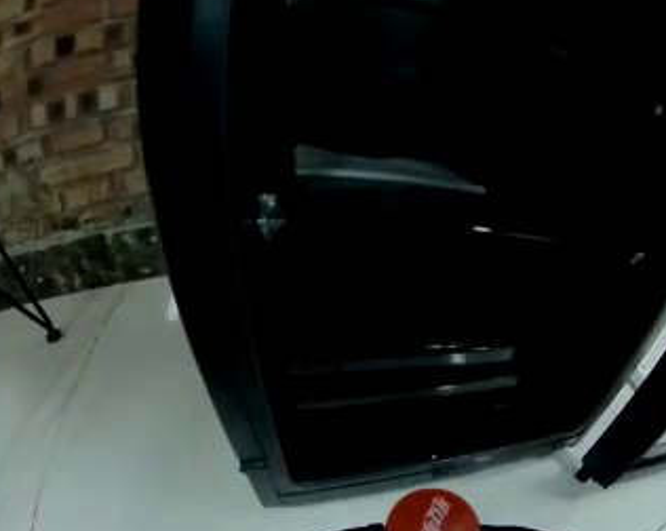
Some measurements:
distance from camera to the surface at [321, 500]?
28.6 centimetres

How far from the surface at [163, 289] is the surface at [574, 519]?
79.9 centimetres

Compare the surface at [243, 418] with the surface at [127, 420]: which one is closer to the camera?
The surface at [243, 418]

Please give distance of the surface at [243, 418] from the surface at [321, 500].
16.2 centimetres

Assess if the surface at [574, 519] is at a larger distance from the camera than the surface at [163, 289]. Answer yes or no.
No

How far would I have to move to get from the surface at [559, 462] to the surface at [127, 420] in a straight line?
59.5 centimetres

